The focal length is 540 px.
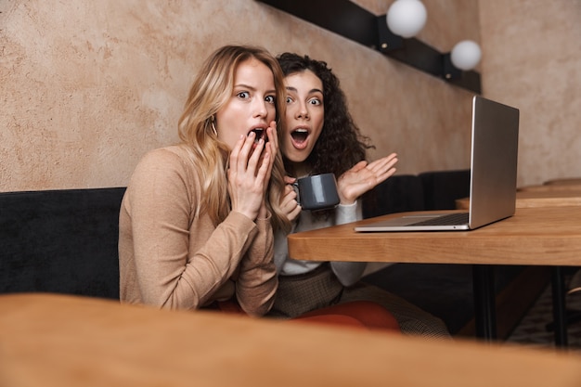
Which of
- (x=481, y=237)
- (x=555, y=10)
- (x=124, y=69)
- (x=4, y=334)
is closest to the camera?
(x=4, y=334)

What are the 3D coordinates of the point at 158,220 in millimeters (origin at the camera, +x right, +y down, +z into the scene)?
(-262, 53, 1065)

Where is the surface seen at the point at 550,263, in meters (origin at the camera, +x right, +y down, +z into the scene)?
(0.42, 0.11, 0.86)

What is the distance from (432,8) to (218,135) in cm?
322

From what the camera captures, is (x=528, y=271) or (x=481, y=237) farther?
(x=528, y=271)

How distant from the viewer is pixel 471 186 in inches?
39.8

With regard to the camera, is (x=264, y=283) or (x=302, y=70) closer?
(x=264, y=283)

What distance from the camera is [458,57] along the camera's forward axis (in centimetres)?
410

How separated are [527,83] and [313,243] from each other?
14.3 feet

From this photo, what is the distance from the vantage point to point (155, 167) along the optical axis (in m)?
1.11

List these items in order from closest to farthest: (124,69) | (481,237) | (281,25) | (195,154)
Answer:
1. (481,237)
2. (195,154)
3. (124,69)
4. (281,25)

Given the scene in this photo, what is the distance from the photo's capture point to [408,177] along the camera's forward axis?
112 inches

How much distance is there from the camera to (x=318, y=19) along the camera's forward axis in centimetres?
252

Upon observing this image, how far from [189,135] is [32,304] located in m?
0.95

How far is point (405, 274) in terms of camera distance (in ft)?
8.49

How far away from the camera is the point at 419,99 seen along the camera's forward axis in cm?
375

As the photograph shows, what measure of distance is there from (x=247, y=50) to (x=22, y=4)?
54 centimetres

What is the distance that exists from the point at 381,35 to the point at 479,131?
2.27 metres

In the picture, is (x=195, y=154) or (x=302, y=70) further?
(x=302, y=70)

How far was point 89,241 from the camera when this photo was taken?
123cm

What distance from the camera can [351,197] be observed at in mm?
1626

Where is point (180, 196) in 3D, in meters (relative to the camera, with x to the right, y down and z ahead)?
(-0.23, 0.01, 1.12)

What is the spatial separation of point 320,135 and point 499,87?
3.67m
